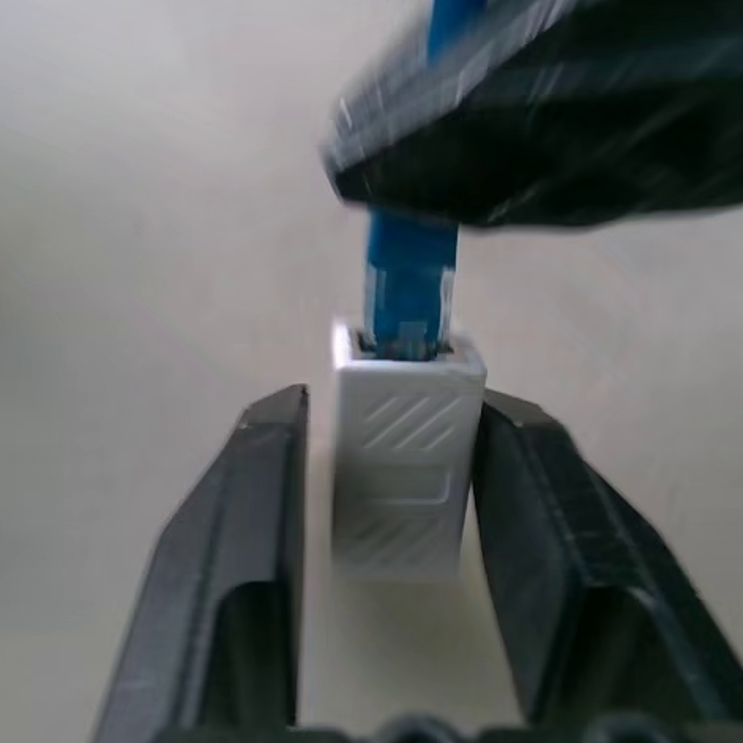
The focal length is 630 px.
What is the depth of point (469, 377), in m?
0.086
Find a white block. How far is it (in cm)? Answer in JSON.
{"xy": [407, 415], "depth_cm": 8.8}
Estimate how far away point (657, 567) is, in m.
0.065
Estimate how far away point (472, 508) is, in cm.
9.8
